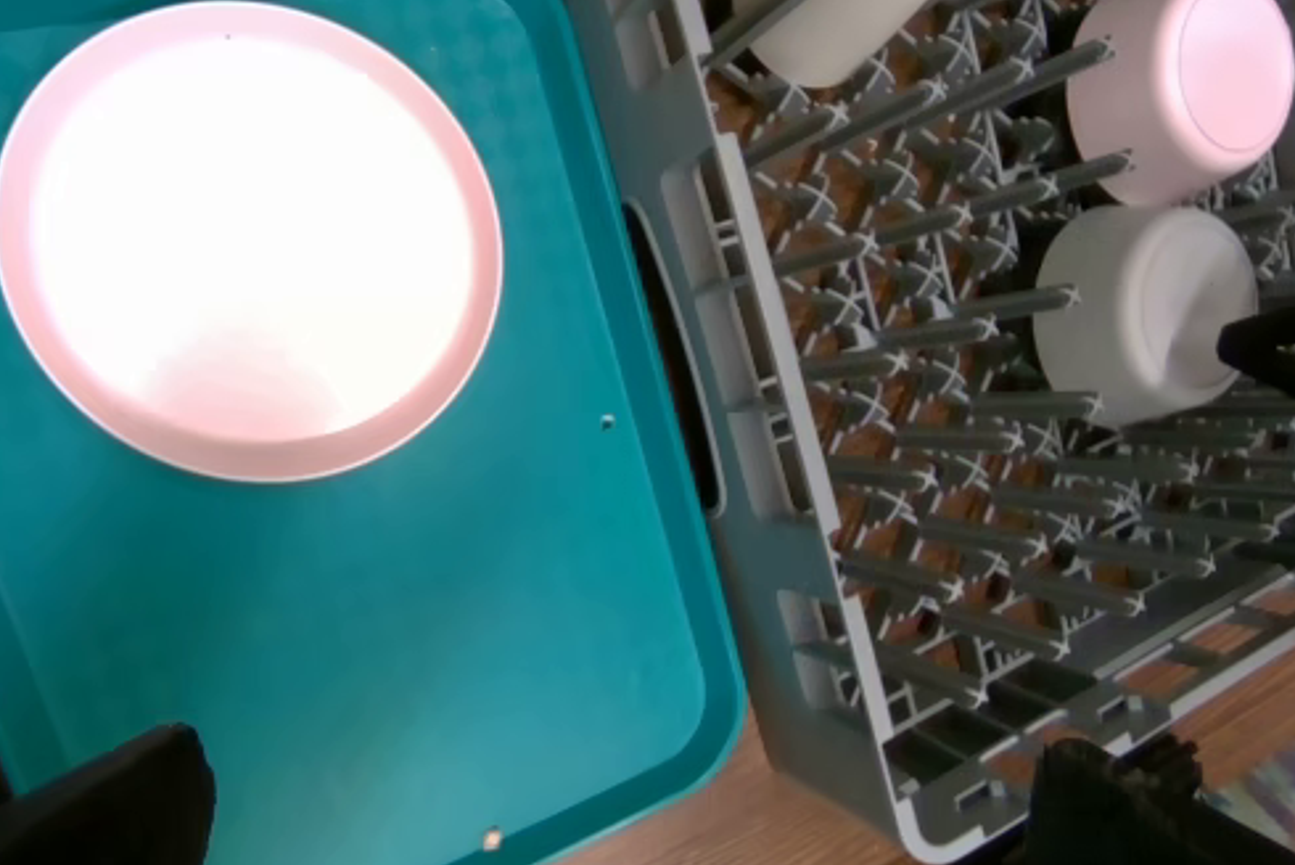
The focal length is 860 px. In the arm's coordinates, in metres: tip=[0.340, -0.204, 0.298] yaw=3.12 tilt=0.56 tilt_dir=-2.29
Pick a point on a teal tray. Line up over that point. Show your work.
Teal tray: at (424, 628)
Spot straight below the gripper: (363, 517)
Gap right in the picture ≈ 0.027 m
Gap up in the picture ≈ -0.051 m
Picture right, in the arm's axes = (cos(yaw), sin(yaw)) = (cos(3.12), sin(3.12)) = (-1.000, 0.022)
Picture up, in the arm's axes = (-sin(yaw), cos(yaw)) = (-0.022, -1.000)
Move = gap right · picture right + gap up · picture up = 0.027 · (-1.000, 0.022) + (-0.051) · (-0.022, -1.000) = (-0.026, 0.052) m
New position = tip + move = (0.340, -0.204) + (-0.026, 0.052) = (0.314, -0.152) m
Length of the move = √((-0.026)² + 0.052²) = 0.058 m
Lined up before the move (within 0.02 m)? 0.058 ≥ 0.02, so no
